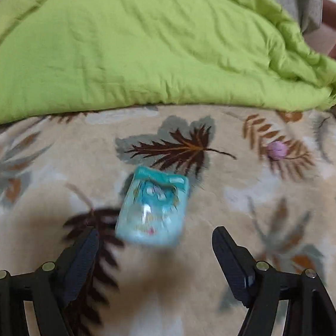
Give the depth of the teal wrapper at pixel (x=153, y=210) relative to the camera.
15 centimetres.
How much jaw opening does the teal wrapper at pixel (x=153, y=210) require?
6 centimetres.
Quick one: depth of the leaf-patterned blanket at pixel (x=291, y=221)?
17 centimetres.
